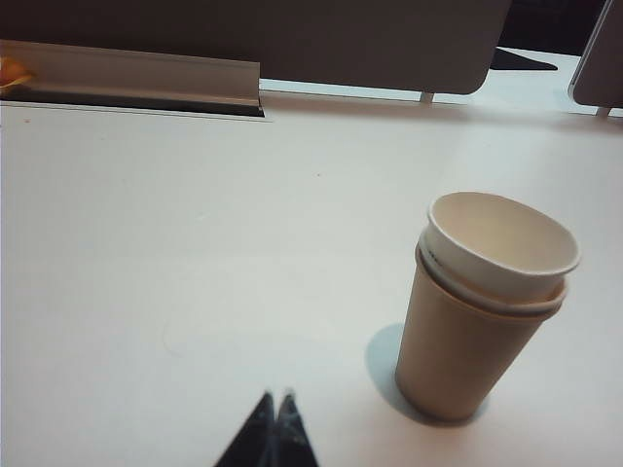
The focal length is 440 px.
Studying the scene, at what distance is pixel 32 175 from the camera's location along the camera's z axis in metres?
0.429

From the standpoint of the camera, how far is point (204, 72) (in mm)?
683

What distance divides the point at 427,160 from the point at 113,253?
410 mm

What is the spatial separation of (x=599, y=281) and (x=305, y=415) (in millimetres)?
308

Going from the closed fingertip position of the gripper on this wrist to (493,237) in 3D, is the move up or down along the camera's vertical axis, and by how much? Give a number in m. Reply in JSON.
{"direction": "up", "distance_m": 0.036}

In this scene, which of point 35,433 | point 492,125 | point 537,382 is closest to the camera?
point 35,433

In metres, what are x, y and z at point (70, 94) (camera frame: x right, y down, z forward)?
(-0.350, -0.197, 0.623)

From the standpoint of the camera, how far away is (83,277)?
32.0cm

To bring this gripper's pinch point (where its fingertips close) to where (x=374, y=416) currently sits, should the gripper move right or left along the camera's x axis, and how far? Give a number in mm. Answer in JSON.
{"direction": "right", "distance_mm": 40}

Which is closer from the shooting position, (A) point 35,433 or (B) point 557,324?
(A) point 35,433

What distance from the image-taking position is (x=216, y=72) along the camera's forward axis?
687mm

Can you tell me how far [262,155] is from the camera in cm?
54.1

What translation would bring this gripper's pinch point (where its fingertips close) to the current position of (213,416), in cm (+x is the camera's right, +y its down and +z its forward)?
(-4.9, 6.2, 14.7)

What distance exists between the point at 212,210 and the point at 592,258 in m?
0.372

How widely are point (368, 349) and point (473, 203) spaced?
0.393 feet

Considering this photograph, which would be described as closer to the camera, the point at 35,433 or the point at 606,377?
the point at 35,433

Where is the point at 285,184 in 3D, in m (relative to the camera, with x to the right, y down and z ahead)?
(-0.038, -0.055, 0.483)

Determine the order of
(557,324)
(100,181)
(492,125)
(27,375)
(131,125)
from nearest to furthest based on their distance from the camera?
(27,375) → (557,324) → (100,181) → (131,125) → (492,125)

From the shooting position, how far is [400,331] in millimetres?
315

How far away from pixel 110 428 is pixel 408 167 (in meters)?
0.442

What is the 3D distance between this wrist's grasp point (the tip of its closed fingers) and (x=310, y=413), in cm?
16.9

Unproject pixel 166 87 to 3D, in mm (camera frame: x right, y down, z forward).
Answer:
(-235, -227, 682)

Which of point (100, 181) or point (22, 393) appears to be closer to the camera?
point (22, 393)

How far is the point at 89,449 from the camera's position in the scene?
219 millimetres

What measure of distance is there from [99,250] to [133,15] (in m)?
0.466

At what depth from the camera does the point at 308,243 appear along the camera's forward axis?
0.394 meters

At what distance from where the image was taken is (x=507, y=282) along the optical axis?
0.619ft
